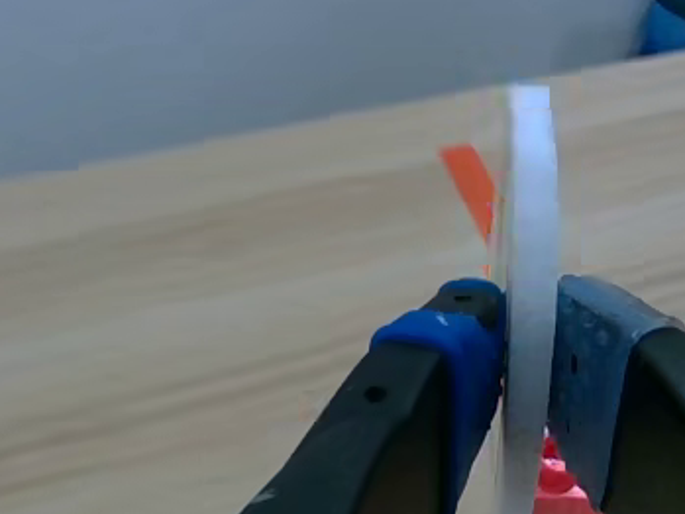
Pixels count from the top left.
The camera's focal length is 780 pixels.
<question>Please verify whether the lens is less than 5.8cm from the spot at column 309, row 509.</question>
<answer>Nope</answer>
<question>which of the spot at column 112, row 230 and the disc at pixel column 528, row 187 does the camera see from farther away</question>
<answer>The spot at column 112, row 230</answer>
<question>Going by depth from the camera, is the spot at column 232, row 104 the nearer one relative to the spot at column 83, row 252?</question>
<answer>Nope</answer>
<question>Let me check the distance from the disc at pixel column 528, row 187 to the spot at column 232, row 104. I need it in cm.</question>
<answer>97.4cm</answer>
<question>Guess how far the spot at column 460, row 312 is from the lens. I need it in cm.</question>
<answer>13.3cm</answer>
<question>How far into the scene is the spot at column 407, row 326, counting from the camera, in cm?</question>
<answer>12.8cm</answer>
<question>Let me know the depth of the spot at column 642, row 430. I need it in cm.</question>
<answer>11.1cm</answer>
